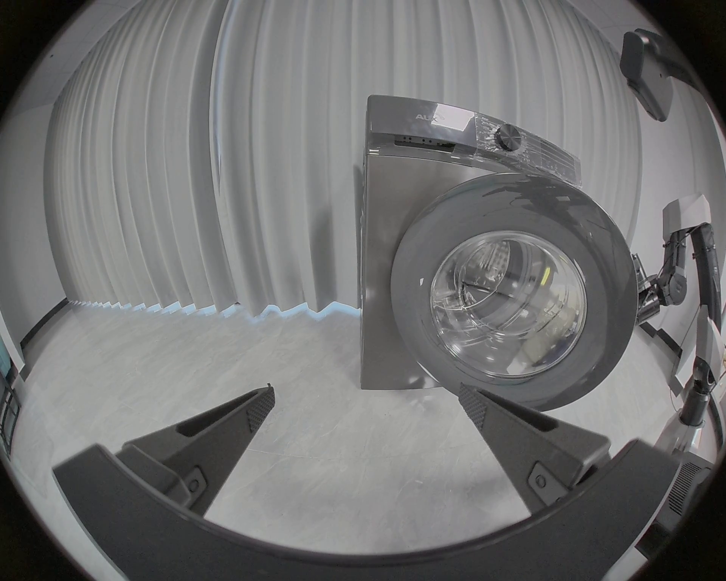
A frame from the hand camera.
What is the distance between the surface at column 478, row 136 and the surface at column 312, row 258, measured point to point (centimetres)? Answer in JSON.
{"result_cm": 81.0}

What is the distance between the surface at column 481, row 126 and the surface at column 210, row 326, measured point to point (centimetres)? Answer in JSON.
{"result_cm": 140.5}

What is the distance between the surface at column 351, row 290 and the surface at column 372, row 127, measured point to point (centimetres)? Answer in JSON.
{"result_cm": 82.2}

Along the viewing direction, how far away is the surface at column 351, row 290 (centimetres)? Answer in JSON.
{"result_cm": 105.8}

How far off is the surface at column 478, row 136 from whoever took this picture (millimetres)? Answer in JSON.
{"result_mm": 296}

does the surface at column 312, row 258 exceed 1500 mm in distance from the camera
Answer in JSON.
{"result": false}

